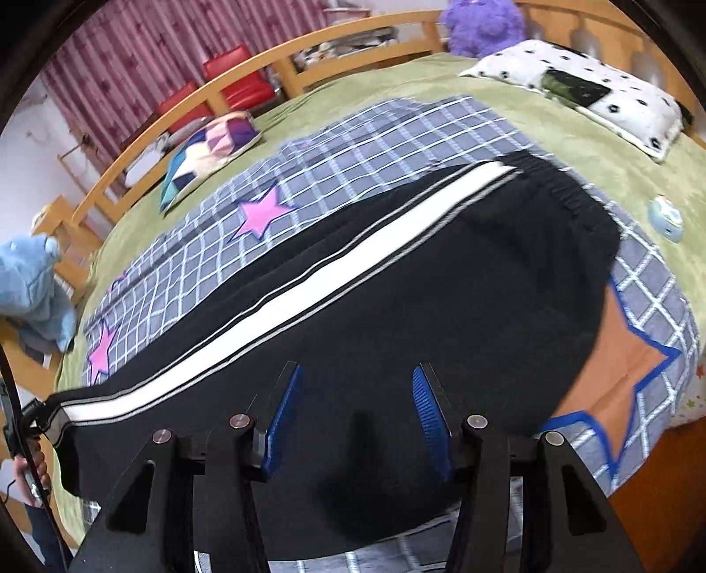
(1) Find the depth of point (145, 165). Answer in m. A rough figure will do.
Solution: 1.29 m
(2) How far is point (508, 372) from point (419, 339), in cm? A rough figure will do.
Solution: 7 cm
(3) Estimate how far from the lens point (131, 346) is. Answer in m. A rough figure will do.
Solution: 0.34 m
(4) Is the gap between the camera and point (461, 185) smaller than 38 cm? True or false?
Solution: true
